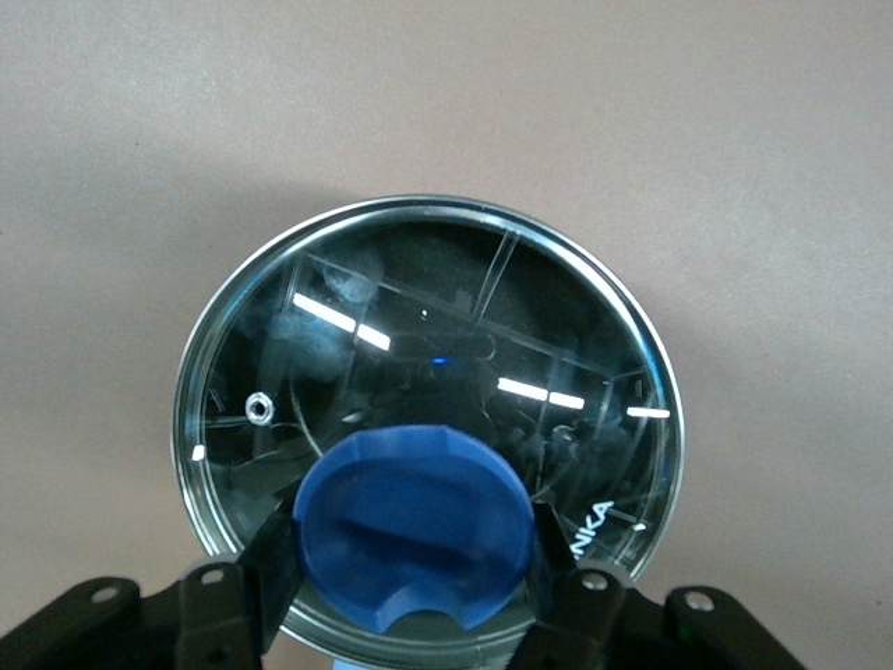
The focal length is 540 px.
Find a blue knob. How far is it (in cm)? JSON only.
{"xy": [420, 510], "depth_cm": 14.0}
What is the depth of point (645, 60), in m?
0.23
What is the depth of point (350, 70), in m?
0.24
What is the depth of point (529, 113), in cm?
23.8
